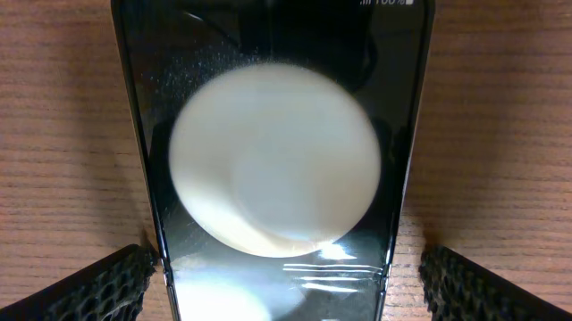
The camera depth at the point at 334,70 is 68 millimeters.
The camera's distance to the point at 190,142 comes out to 74 millimeters.
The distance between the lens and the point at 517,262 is 94 millimeters.
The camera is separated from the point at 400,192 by 82 millimeters.
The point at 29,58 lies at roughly 75 millimeters from the camera.
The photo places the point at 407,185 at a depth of 85 millimeters.
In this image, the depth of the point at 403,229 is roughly 91 millimeters.
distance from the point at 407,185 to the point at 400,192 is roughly 4 millimeters
